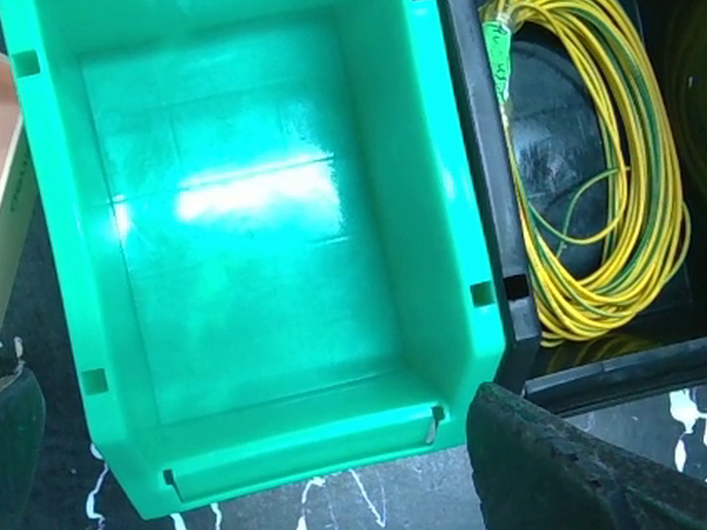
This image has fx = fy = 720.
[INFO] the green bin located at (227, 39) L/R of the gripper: left
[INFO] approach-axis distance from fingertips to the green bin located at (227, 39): 17 centimetres
